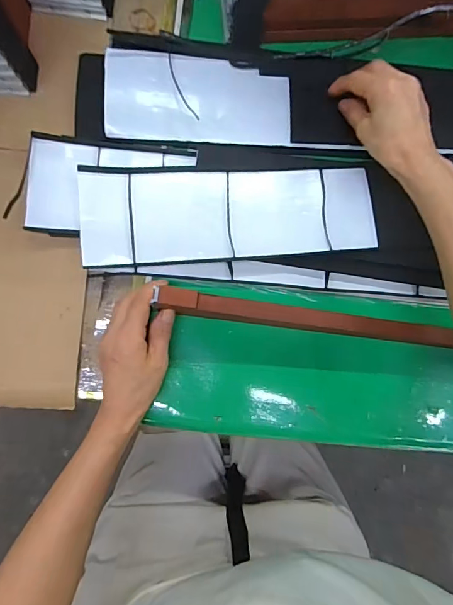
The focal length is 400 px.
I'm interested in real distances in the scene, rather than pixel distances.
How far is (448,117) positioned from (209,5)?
0.997 feet

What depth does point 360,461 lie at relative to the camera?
1.097m

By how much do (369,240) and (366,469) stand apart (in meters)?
0.879

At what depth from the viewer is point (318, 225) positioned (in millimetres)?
413

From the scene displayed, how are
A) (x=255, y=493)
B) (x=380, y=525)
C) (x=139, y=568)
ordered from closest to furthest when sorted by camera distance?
(x=139, y=568) → (x=255, y=493) → (x=380, y=525)

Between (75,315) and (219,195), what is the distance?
187 millimetres

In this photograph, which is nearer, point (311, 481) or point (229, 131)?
point (229, 131)

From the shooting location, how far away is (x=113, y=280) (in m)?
0.413

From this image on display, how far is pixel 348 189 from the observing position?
42.1 cm

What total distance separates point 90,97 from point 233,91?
0.150 m

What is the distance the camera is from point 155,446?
585 millimetres

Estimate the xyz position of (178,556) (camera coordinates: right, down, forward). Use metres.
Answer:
(-0.057, 0.303, 0.485)

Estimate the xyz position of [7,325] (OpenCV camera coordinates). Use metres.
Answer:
(-0.216, 0.022, 0.399)

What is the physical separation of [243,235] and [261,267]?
4.0cm

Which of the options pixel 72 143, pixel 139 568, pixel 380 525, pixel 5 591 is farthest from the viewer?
pixel 380 525

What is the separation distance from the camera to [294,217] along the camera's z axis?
0.414m

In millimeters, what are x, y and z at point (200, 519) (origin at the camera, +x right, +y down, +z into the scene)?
(-33, 272, 509)

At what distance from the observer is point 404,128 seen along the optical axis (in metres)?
0.346

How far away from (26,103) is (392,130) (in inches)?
14.50

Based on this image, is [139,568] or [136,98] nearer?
[136,98]

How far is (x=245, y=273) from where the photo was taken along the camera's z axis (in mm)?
420

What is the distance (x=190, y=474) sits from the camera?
1.774ft
